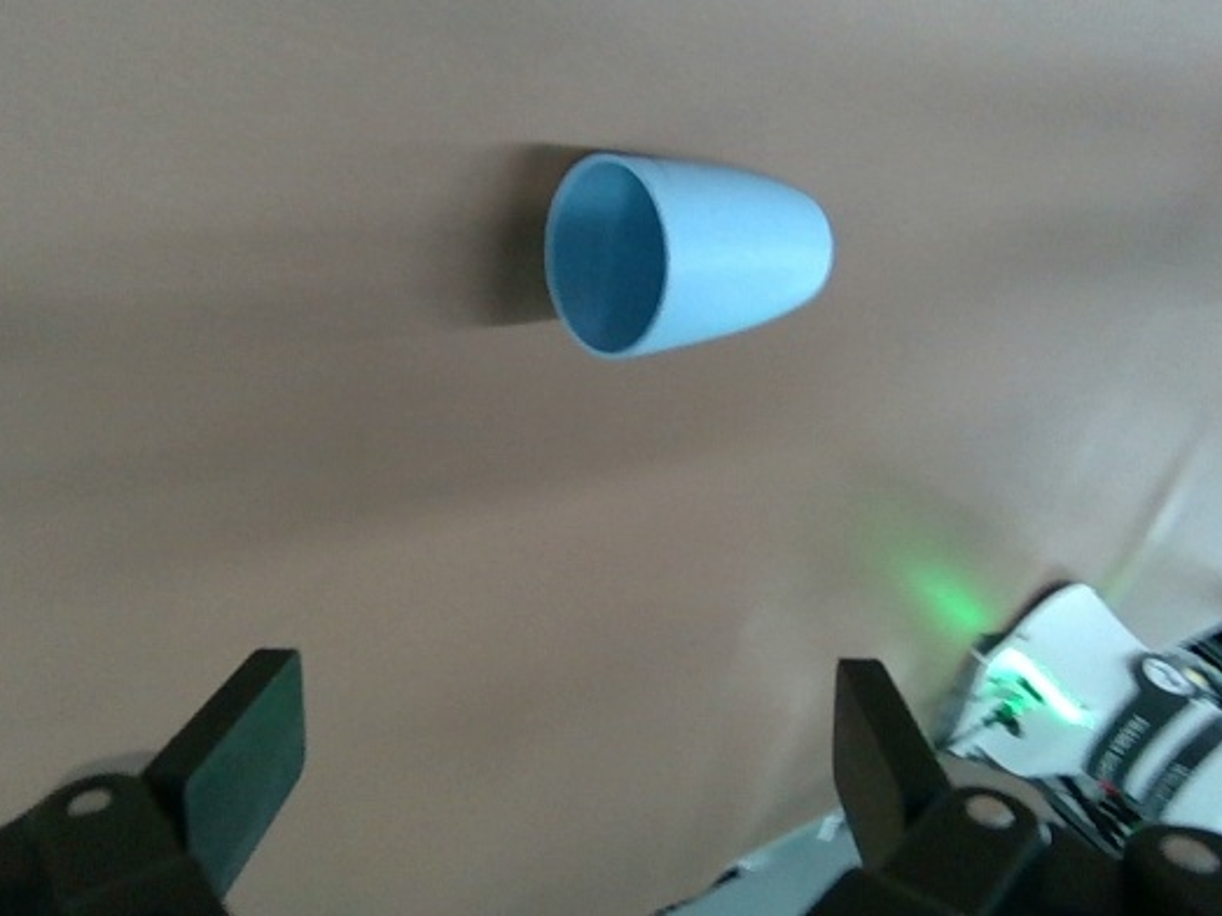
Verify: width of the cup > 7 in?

no

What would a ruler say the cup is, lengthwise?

roughly 4.8 in

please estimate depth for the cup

roughly 12.8 in

